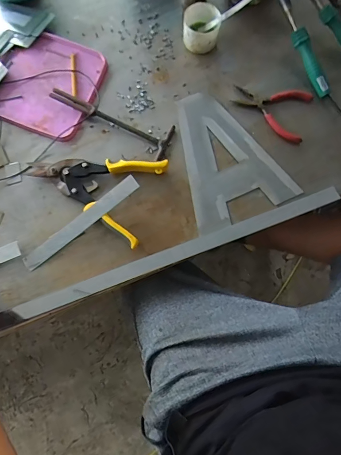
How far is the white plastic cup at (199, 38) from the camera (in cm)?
62.4
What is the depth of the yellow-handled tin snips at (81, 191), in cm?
58.1
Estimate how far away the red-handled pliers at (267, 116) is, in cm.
62.3
